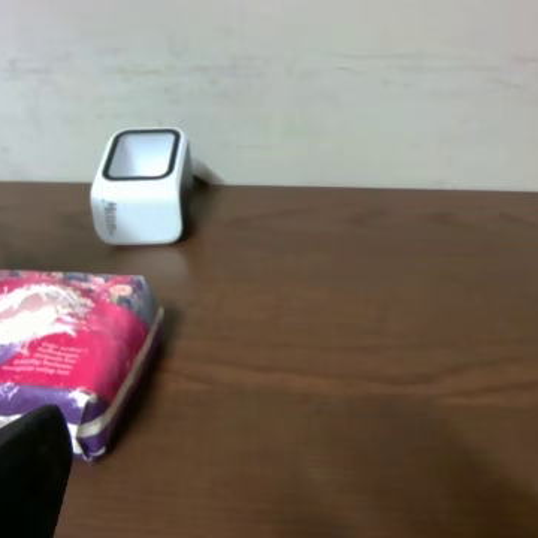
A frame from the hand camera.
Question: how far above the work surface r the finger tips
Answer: 161 millimetres

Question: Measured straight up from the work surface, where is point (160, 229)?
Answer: 19 millimetres

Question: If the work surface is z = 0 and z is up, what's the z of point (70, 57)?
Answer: 154 millimetres

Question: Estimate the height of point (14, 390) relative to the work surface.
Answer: 54 millimetres

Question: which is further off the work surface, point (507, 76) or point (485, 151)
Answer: point (507, 76)

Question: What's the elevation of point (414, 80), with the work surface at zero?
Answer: 128 millimetres

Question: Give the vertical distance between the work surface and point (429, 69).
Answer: 140 millimetres

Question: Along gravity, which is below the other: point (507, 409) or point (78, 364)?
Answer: point (507, 409)

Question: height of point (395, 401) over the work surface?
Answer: 0 millimetres

